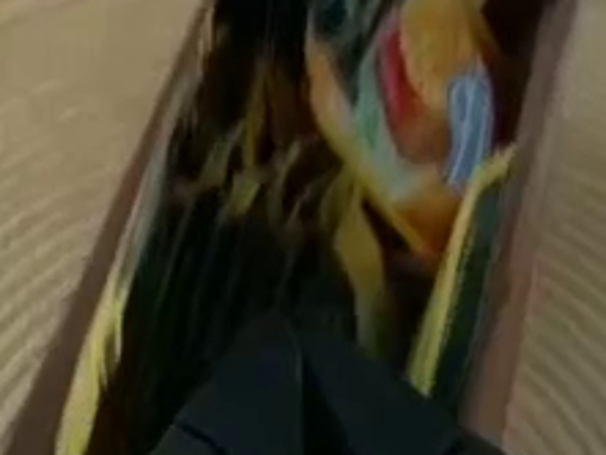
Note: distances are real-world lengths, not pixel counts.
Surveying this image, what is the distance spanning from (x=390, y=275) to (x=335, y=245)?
13 millimetres

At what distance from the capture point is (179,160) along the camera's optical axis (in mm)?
138

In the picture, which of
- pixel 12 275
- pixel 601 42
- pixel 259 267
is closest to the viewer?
pixel 259 267

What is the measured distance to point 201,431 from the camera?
75 mm

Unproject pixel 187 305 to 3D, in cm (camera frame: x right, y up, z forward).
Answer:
(-1.8, -1.2, 13.3)

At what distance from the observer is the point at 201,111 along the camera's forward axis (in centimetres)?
14.3

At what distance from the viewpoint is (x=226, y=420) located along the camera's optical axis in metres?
0.077

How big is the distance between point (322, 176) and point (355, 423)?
2.91 inches

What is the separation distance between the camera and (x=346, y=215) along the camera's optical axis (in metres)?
0.151

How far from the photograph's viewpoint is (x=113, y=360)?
0.128m

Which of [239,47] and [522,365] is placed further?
[522,365]

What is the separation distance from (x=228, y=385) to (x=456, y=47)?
4.45 inches

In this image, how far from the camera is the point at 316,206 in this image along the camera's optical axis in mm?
147

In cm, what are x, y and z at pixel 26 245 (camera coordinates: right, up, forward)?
(-6.8, -0.4, 21.1)

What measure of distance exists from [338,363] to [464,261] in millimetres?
76

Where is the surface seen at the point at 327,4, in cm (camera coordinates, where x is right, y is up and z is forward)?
(0.4, 3.9, 15.6)

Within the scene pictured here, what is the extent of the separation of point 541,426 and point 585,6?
0.124 m

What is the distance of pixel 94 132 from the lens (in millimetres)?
227

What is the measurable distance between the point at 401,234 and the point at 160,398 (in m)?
0.054

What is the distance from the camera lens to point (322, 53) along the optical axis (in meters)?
0.152

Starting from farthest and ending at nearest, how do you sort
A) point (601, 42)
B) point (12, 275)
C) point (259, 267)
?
point (601, 42) → point (12, 275) → point (259, 267)

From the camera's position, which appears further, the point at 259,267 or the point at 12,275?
the point at 12,275
